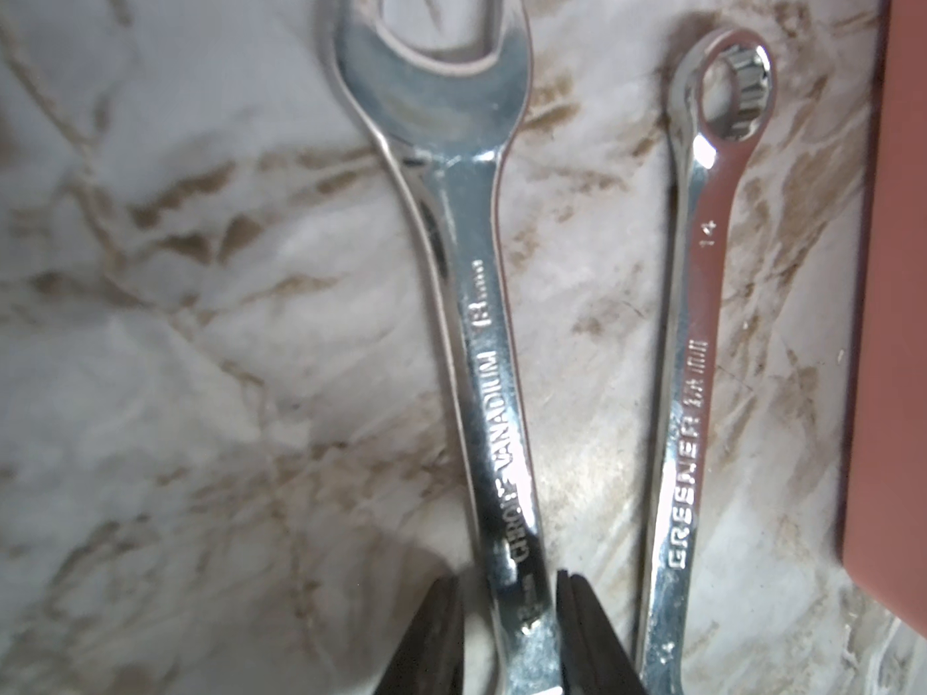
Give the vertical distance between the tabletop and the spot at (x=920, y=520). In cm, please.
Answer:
1.9 cm.
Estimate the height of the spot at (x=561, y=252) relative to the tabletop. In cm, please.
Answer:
0.0 cm.
